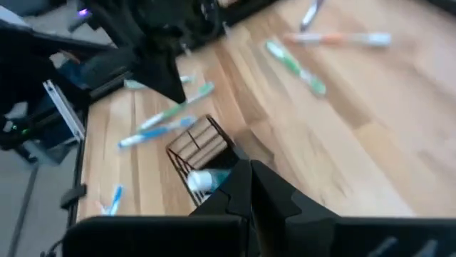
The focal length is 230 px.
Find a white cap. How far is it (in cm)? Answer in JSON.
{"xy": [198, 178], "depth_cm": 26.7}
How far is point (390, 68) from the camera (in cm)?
35.3
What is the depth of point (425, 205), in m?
0.254
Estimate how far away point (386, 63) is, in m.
0.360
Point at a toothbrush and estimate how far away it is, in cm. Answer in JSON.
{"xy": [278, 50], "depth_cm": 45.5}
